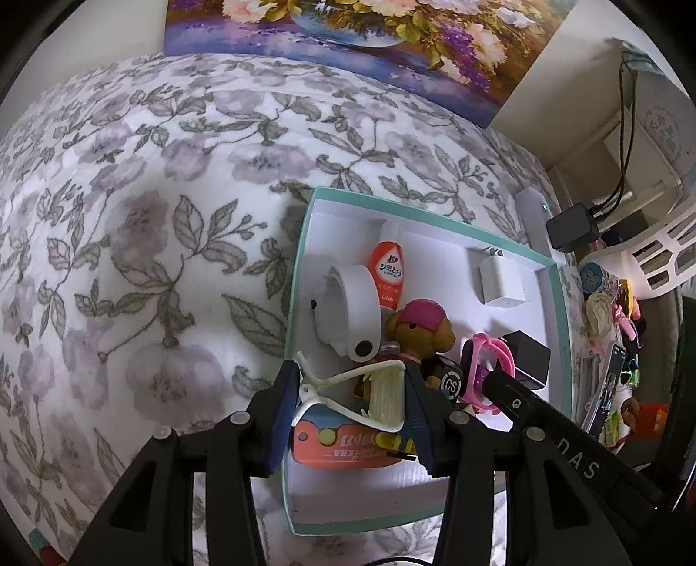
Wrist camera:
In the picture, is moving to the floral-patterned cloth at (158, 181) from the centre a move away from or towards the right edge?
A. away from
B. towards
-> A.
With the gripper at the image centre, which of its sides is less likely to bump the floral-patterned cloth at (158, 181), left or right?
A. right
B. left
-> A.
